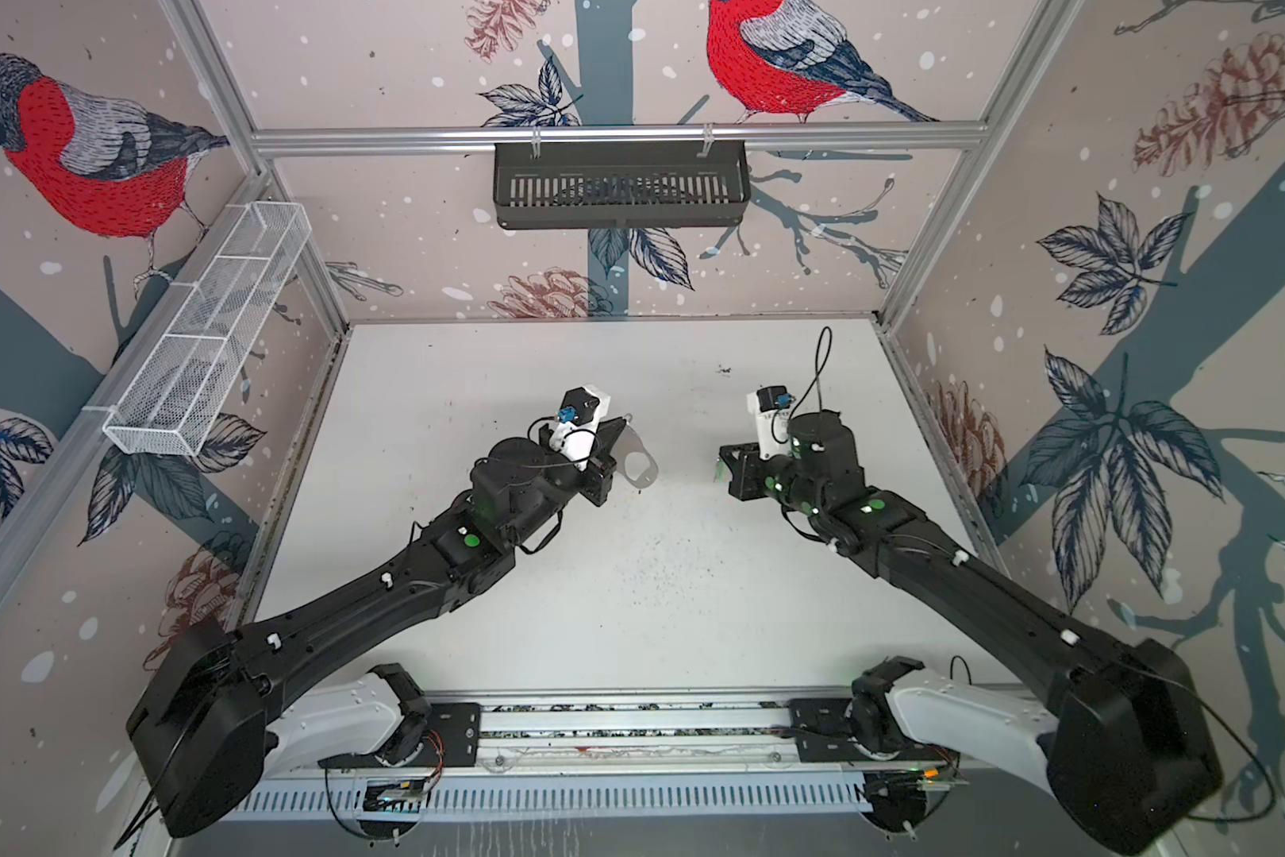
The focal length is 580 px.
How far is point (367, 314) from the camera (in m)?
1.286
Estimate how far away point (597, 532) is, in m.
0.937
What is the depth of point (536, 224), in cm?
95.2
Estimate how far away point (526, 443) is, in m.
0.583
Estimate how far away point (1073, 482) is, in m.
0.787
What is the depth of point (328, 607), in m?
0.480
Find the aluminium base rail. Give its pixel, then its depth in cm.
(557, 758), 73.6 cm
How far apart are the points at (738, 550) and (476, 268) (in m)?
0.744
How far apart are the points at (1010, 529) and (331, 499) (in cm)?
111.3
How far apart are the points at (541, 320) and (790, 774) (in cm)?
91.4
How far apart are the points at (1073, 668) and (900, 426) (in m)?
0.719
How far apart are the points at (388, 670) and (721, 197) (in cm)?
83.4
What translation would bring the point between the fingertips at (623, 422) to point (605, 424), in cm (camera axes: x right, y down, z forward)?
-2.3, 0.0, -2.8
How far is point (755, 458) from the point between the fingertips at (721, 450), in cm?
10.6
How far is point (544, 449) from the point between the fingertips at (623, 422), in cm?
10.7
